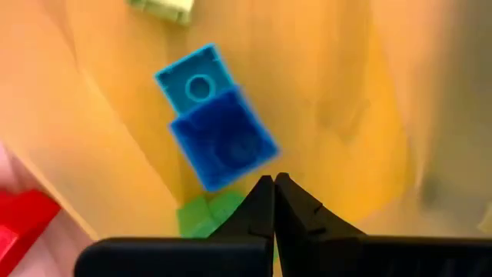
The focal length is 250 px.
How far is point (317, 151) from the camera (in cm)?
17.3
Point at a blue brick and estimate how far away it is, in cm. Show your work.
Location: (192, 80)
Endpoints: (183, 58), (206, 100)
Span in the image = √((206 - 183)² + (100 - 58)²) = 48 px
True span ≈ 2.2 cm
Distance from the camera = focal length · true span / span in the image = 250 · 2.2 / 48 = 11.5 cm
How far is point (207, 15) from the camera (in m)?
0.135
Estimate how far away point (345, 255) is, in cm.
4.0
